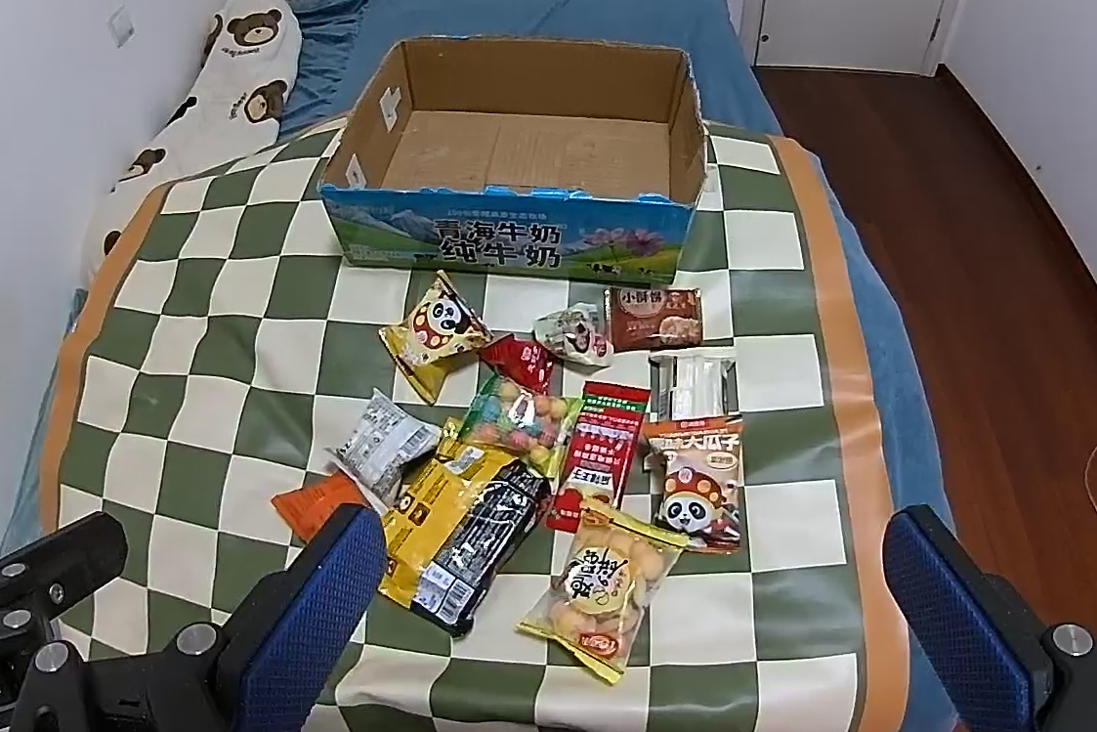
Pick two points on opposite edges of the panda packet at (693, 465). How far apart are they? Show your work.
Actual size ≈ 10.2 cm
Edge pixels: (692, 418), (695, 550)
Size in the image = √((695 - 692)² + (550 - 418)²) = 132 px
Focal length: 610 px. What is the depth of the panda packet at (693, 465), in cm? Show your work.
Distance = focal length × actual size / size in the image = 610 × 10.2 / 132 = 47.1 cm
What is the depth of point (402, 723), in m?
0.364
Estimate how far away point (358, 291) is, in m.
0.526
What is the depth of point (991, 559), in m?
1.135
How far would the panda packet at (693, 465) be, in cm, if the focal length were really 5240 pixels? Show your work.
Distance = focal length × actual size / size in the image = 5240 × 10.2 / 132 = 404.9 cm
